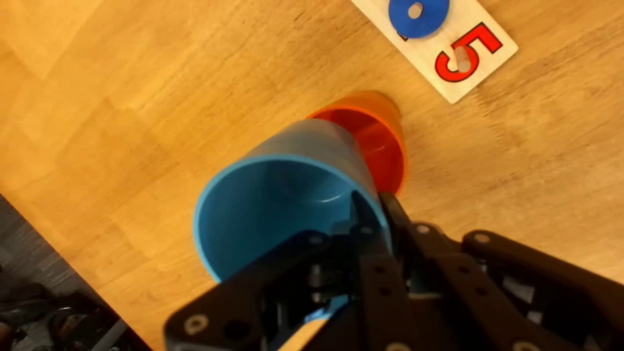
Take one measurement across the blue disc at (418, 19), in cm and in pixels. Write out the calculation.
Real span ≈ 3.5 cm
Opposite edges: (390, 19), (445, 19)
Apparent span = 445 − 390 = 55 px
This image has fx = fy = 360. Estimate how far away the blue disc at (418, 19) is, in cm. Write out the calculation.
Depth = focal length × real span / apparent span = 360 × 3.5 / 55 = 22.9 cm
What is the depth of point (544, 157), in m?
0.273
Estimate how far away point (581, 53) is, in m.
0.237
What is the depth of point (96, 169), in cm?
42.7
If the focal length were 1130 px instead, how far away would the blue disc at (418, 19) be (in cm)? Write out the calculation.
Depth = focal length × real span / apparent span = 1130 × 3.5 / 55 = 71.9 cm
